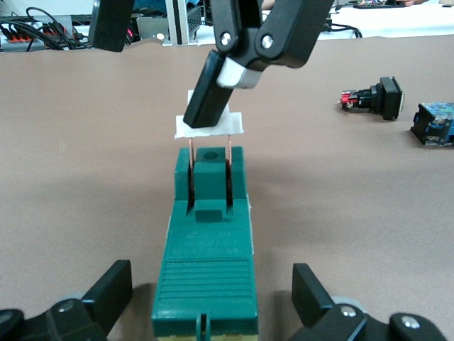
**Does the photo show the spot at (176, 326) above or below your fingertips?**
below

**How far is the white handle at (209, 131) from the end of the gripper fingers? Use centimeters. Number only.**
8.7

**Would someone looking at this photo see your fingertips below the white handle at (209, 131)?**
yes

